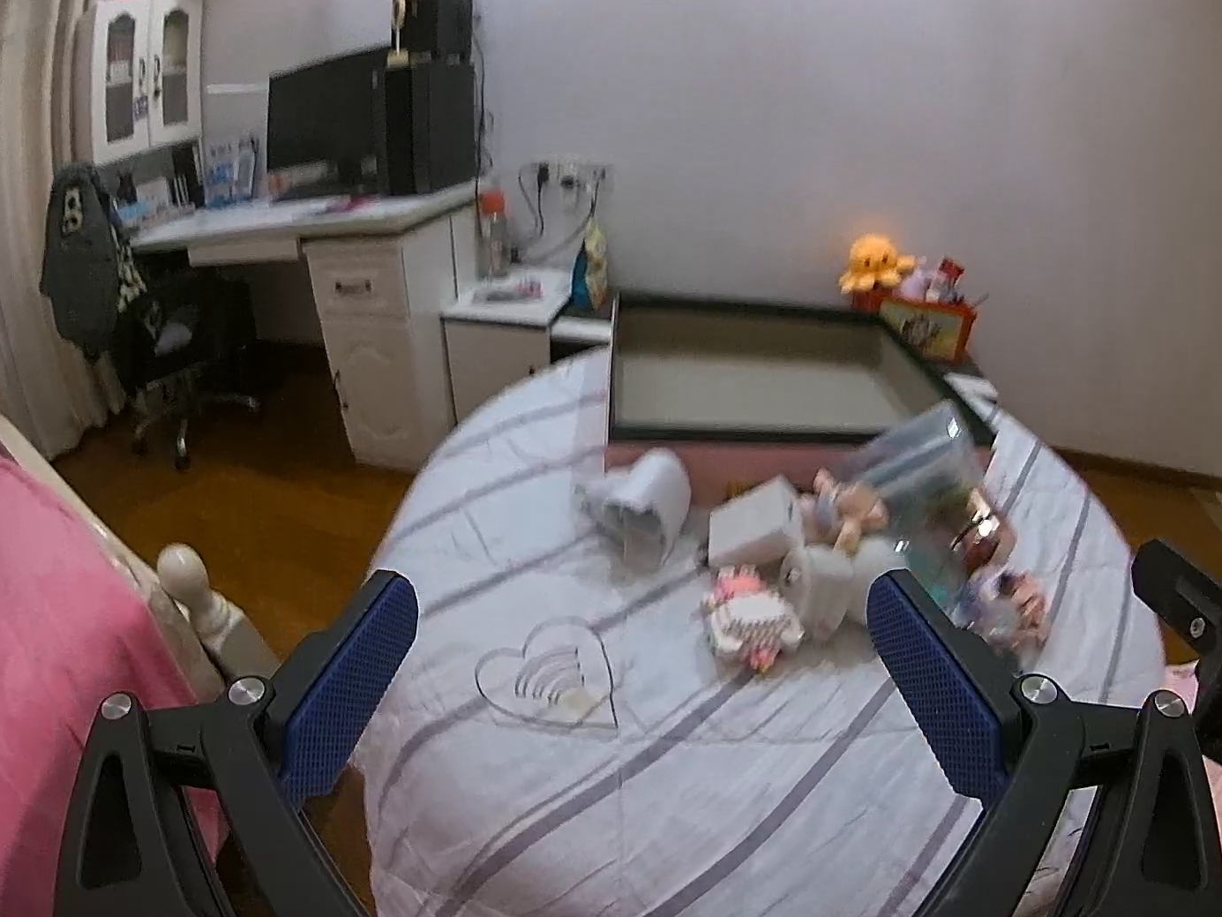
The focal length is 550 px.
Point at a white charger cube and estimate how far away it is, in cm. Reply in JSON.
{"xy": [755, 528], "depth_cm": 28.5}
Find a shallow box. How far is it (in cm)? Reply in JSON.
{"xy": [755, 392], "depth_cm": 47.6}
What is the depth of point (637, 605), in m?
0.275
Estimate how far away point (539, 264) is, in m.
1.617
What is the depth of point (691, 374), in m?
0.495
